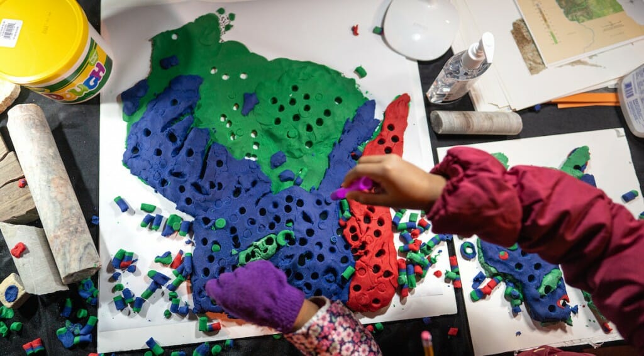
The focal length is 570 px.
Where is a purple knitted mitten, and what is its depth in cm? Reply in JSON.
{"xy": [258, 295], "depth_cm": 61.3}
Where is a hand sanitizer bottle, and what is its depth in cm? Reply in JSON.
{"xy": [462, 72], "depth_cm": 78.8}
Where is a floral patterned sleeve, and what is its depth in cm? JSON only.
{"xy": [333, 333], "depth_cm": 62.9}
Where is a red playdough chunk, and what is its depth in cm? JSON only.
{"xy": [375, 225], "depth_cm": 77.5}
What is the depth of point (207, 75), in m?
0.836
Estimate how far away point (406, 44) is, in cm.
85.6
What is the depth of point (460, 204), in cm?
53.2
